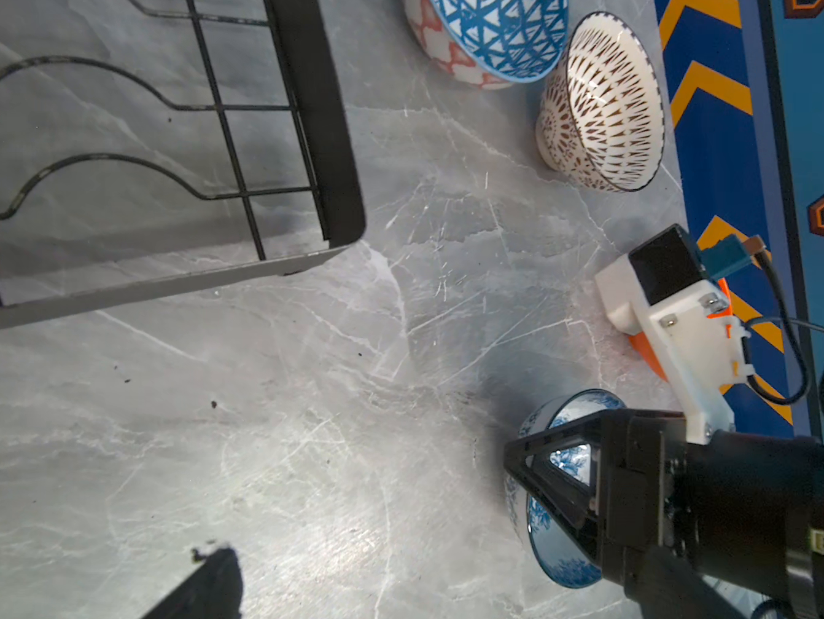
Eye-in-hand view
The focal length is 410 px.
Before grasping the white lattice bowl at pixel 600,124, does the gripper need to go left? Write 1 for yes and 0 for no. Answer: 0
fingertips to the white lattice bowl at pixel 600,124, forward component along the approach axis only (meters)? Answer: about 0.313 meters
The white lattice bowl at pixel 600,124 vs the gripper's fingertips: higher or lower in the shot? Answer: higher
